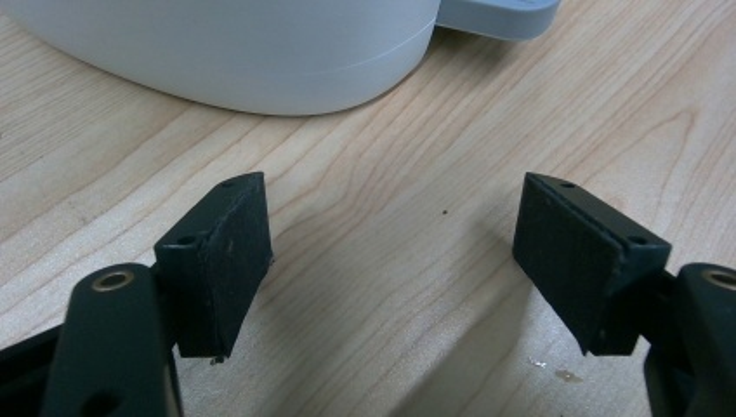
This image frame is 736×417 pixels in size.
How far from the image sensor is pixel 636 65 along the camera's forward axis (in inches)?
5.39

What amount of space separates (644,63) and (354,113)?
0.109 metres

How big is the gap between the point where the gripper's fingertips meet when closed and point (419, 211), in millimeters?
5

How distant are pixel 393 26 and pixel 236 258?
0.072 metres

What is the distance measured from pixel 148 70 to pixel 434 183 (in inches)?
3.73

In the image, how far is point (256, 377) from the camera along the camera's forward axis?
0.299 ft

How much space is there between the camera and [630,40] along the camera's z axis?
0.142m

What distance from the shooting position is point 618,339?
0.065 metres

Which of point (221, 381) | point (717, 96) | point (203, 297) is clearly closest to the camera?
point (203, 297)

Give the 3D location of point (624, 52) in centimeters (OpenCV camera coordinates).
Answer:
(9.5, -5.8, 13.9)

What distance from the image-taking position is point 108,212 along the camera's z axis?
4.30 inches

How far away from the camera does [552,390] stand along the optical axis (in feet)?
0.297

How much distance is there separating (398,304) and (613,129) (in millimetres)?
93

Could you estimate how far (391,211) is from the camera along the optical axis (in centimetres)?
11.1

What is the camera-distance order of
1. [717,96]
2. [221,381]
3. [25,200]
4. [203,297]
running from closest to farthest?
[203,297], [221,381], [25,200], [717,96]

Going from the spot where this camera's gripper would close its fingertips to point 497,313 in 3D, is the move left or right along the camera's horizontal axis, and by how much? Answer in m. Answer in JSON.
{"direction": "right", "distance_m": 0.024}

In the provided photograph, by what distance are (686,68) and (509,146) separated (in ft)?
0.258

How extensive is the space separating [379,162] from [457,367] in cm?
6.2

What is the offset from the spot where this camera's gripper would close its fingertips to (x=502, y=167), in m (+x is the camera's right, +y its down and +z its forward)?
(0.032, -0.015, 0.006)

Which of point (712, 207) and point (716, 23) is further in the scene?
point (716, 23)

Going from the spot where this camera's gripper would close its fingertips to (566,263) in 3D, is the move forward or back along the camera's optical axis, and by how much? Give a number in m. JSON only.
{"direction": "back", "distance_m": 0.038}

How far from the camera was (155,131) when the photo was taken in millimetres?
122

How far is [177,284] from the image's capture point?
0.065m

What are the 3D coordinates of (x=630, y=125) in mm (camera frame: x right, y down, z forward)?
(88, -28, 125)

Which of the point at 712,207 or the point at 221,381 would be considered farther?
the point at 712,207

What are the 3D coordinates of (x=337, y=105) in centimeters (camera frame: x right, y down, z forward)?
(-1.0, -3.3, 11.8)

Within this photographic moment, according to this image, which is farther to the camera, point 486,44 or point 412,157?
point 486,44
